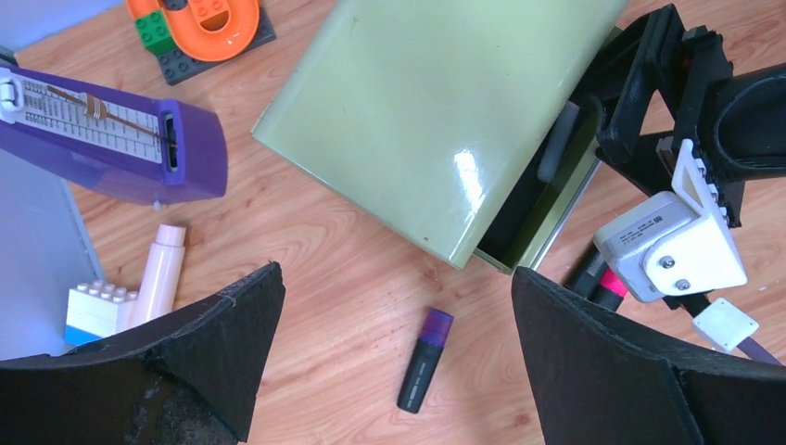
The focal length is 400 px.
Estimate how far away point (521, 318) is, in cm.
13.6
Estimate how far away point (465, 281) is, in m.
0.41
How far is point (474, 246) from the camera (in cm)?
24.5
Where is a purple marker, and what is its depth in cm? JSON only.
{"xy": [429, 345], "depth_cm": 39.6}
